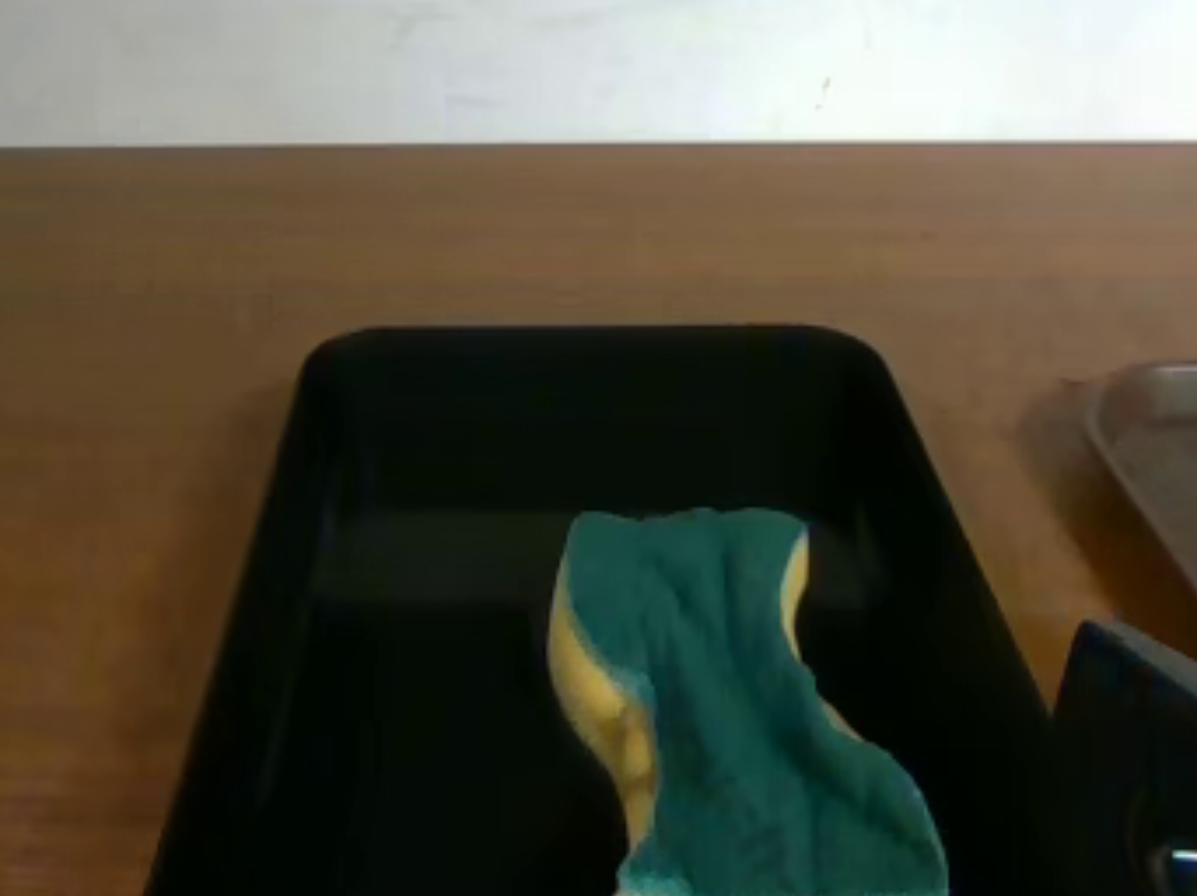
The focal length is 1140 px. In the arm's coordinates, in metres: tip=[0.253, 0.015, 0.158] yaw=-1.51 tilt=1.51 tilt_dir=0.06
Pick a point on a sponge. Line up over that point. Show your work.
Sponge: pixel (775, 813)
Spot straight below the gripper: below the image
Gap right in the image ≈ 0.055 m
Gap up in the image ≈ 0.083 m
Image right, in the arm's axes = (cos(yaw), sin(yaw)) = (cos(-1.51), sin(-1.51)) = (0.061, -0.998)
Image up, in the arm's axes = (-sin(yaw), cos(yaw)) = (0.998, 0.061)
Move = gap right × image right + gap up × image up = 0.055 × (0.061, -0.998) + 0.083 × (0.998, 0.061) = (0.086, -0.050) m
Target = tip + move = (0.253, 0.015) + (0.086, -0.050) = (0.339, -0.035) m
Length of the move = √(0.086² + (-0.050)²) = 0.099 m
Lined up before moving (within 0.02 m)? 0.099 ≥ 0.02, so no
